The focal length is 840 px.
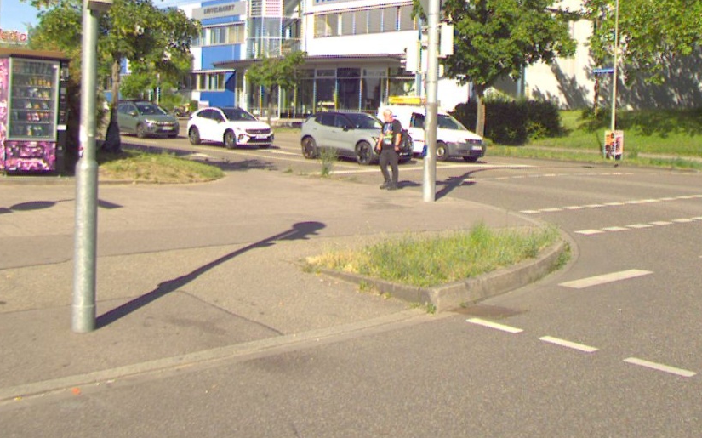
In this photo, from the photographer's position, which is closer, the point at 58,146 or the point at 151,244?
the point at 151,244

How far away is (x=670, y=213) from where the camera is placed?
15.0m

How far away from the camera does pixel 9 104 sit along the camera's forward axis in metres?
13.7

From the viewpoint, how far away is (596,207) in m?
15.5

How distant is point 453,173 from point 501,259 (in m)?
13.8

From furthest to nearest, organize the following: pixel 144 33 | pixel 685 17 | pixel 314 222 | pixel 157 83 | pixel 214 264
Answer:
1. pixel 157 83
2. pixel 685 17
3. pixel 144 33
4. pixel 314 222
5. pixel 214 264

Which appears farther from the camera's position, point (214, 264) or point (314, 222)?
point (314, 222)

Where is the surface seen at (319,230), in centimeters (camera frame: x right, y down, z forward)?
(-41, 13, 1069)

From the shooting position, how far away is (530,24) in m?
39.8

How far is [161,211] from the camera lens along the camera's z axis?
11668mm

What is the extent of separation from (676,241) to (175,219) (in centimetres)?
662

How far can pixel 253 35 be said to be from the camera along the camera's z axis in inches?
2514

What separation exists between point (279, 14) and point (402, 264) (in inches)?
2387

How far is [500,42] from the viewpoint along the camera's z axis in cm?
3691

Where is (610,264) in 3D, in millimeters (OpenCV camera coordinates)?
(2857, 462, 9563)

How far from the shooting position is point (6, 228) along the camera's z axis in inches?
377

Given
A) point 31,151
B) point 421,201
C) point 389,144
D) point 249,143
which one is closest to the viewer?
point 31,151

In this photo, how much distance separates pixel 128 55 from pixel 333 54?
39.3 meters

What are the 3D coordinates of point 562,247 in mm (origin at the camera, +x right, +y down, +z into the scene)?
(2408, 293, 9875)

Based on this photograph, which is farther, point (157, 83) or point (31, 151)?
point (157, 83)

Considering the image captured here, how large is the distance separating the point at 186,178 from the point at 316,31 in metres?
48.2

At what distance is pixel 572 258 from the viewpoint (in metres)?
9.96

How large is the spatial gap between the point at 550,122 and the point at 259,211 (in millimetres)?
34777
